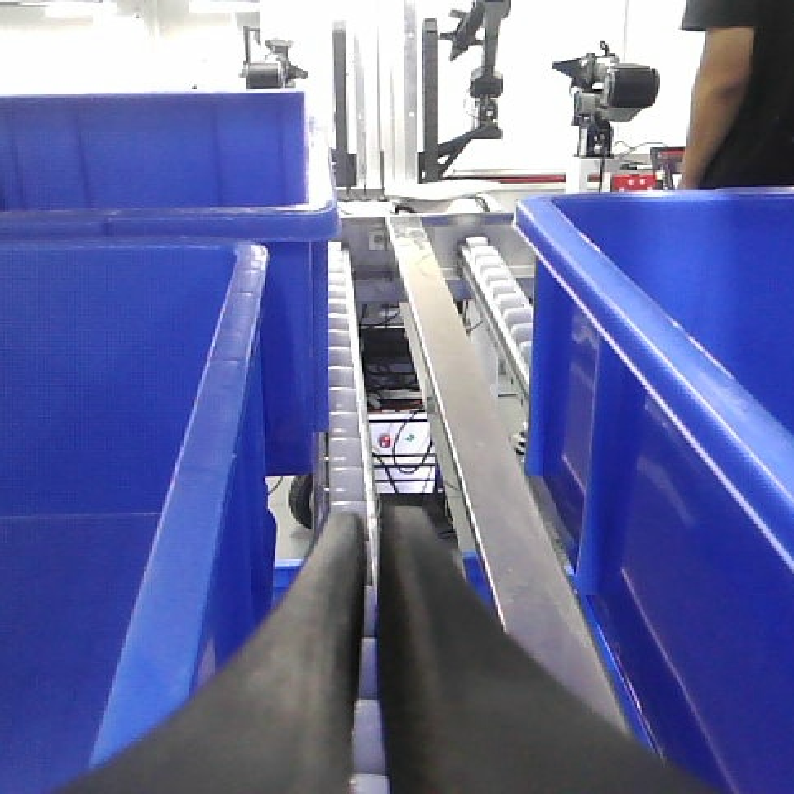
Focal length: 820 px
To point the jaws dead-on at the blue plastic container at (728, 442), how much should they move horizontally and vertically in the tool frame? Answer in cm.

Move 9.3 centimeters right and 2.7 centimeters down.

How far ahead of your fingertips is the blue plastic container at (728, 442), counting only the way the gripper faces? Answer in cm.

About 9.1 centimeters.

